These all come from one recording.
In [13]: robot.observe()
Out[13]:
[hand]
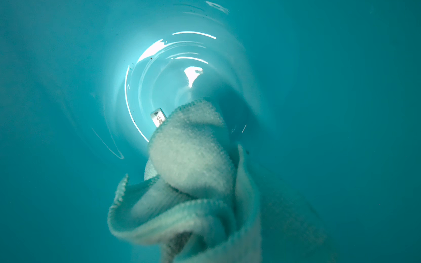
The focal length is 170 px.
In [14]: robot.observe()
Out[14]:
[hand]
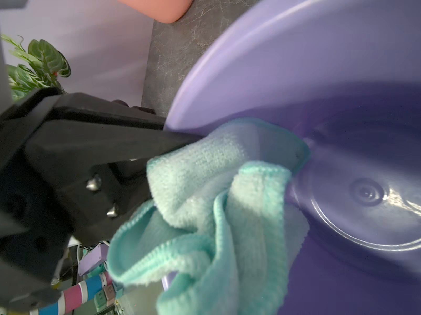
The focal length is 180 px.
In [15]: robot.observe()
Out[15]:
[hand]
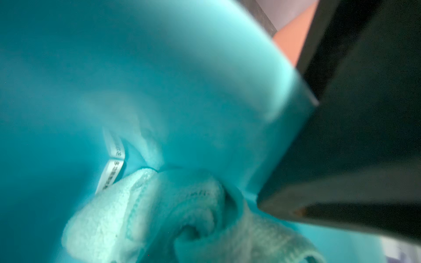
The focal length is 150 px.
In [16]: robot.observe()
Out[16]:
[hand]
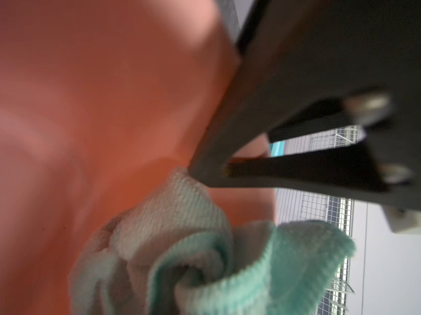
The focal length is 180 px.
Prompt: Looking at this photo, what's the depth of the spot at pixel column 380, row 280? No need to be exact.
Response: 460 mm

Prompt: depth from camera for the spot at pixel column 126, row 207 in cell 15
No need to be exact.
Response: 89 mm

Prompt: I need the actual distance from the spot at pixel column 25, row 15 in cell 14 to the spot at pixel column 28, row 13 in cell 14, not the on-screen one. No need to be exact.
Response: 9 mm

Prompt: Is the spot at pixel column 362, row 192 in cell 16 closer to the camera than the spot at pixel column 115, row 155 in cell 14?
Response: yes

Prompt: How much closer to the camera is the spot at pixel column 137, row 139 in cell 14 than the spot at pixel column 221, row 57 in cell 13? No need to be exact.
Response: 47 mm

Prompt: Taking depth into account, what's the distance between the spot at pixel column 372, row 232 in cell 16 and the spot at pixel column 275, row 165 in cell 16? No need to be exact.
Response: 642 mm

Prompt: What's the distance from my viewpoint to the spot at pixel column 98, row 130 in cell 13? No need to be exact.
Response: 142 mm

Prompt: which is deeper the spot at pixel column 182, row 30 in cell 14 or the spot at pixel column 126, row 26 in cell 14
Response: the spot at pixel column 126, row 26 in cell 14

